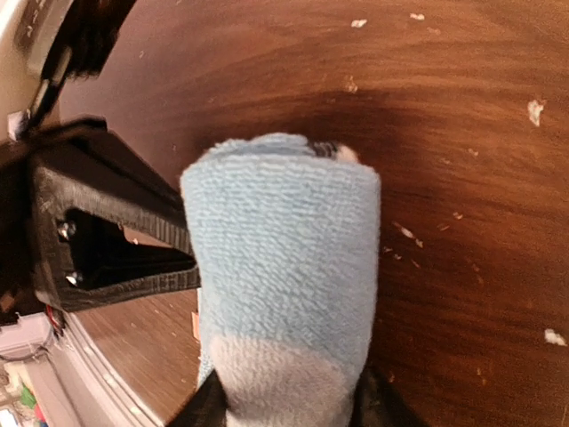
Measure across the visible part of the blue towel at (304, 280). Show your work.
Real size ~ 4.5 cm
Edges: (202, 280), (376, 280)
Apparent size = 376 - 202 = 174 px
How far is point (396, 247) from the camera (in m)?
0.09
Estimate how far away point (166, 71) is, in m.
0.16
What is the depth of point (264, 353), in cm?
6.6
